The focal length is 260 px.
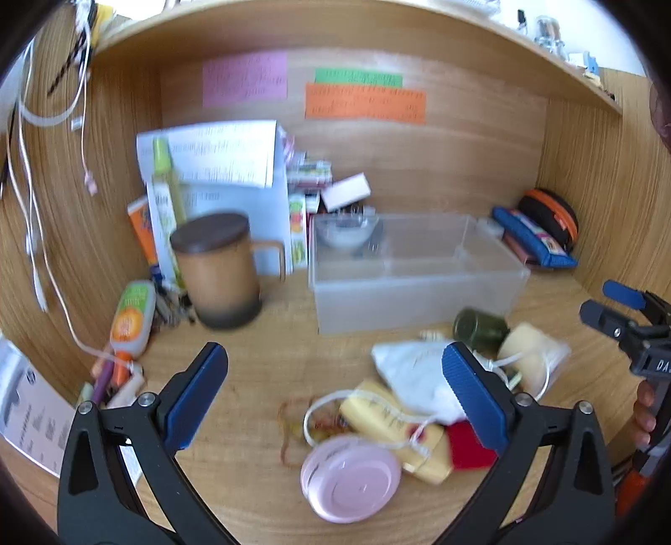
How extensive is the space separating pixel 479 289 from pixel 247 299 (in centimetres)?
25.4

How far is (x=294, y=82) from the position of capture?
1.075 feet

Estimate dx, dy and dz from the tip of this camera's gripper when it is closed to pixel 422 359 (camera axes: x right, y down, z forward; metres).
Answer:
(0.069, 0.035, 0.058)

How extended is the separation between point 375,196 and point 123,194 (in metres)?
0.419

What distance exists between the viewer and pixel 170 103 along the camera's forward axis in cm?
30.6

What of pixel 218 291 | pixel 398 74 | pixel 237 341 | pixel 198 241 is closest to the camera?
pixel 198 241

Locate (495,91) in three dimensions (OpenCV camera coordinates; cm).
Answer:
(31.2, -35.3, 33.9)

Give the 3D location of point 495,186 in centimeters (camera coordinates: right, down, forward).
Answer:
(34.3, -18.4, 45.9)

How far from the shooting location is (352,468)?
11.5 centimetres

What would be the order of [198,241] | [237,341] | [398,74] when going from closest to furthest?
[198,241] → [237,341] → [398,74]

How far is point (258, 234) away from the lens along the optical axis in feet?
1.118

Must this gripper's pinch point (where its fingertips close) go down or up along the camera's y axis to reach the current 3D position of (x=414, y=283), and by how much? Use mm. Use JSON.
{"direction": "up", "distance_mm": 23}

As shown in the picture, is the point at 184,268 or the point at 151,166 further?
the point at 151,166

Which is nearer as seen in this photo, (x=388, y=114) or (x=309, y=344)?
(x=309, y=344)

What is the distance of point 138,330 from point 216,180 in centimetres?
19.6

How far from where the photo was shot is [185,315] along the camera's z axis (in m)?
0.282

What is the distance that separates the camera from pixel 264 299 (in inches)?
12.66

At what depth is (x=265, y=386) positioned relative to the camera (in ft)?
0.717

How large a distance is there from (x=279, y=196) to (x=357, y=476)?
304 millimetres

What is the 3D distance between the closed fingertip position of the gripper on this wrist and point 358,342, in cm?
14.5

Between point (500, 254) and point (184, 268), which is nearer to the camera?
point (184, 268)

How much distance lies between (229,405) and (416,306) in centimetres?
21.0

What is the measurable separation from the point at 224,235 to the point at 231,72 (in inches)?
12.10

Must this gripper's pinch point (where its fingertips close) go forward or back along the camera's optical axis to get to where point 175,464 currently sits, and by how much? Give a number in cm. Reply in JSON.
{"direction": "back", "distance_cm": 9.1}

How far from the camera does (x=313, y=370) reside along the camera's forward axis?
0.236 metres

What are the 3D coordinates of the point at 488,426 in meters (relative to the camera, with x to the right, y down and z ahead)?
(0.049, 0.049, 0.060)

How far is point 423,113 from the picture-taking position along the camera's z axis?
37.3cm
